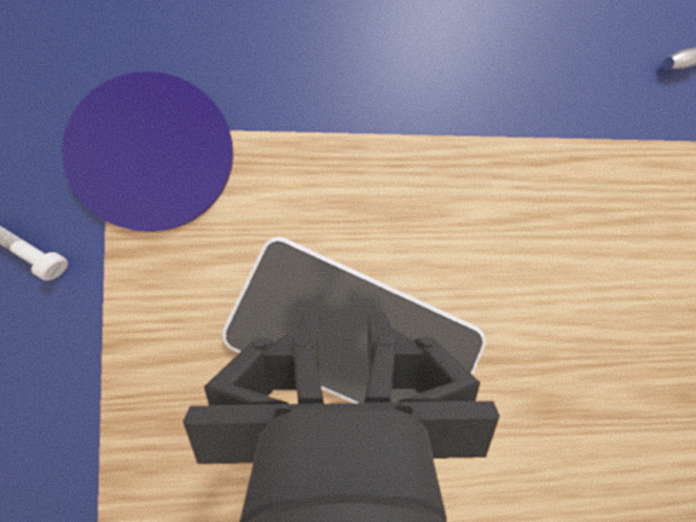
So how far away from us is the bolt near (41, 262) in this picture (centimetres)? Number only.
19.6

Tell me the distance between the camera and the coaster near (148, 151). [centimetres] Number only.
21.0

What is the depth value of pixel (365, 241) (centimetres)? Number only.
22.0

If I'm looking through this camera, how far away is pixel (684, 413) (centimetres)? Number only.
23.1

From the phone near (343, 311), how far is the coaster near (148, 151) (centimetres)? Number only.
15.6

Give the depth of the plug near (695, 57) relative to the camera. [centimetres] Number only.
22.3

Work out how far the phone near (343, 311) is from the camera's viewpoint. [centimetres] Number only.
21.1

